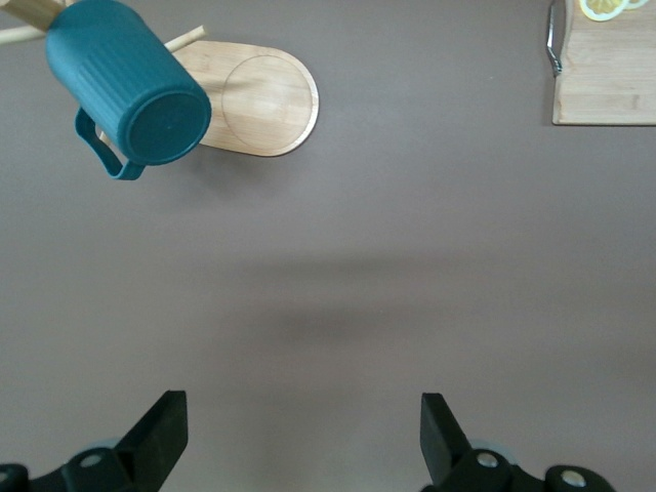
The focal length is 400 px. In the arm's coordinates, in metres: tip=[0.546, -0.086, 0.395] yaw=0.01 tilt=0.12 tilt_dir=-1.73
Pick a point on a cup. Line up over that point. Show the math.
Cup: pixel (128, 86)
Going straight down, the gripper lands at: (329, 235)
Offset right in the image ≈ -0.125 m
Offset up in the image ≈ 0.149 m
Image right, in the arm's axes = (cos(yaw), sin(yaw)) = (cos(0.01), sin(0.01)) = (1.000, 0.010)
Image up, in the arm's axes = (-sin(yaw), cos(yaw)) = (-0.010, 1.000)
Move = offset right × image right + offset up × image up = -0.125 × (1.000, 0.010) + 0.149 × (-0.010, 1.000) = (-0.126, 0.148) m
Goal = tip + move = (0.546, -0.086) + (-0.126, 0.148) = (0.420, 0.062) m
Distance to move = √((-0.126)² + 0.148²) = 0.194 m
Already lined up (within 0.02 m)? 0.194 ≥ 0.02, so no
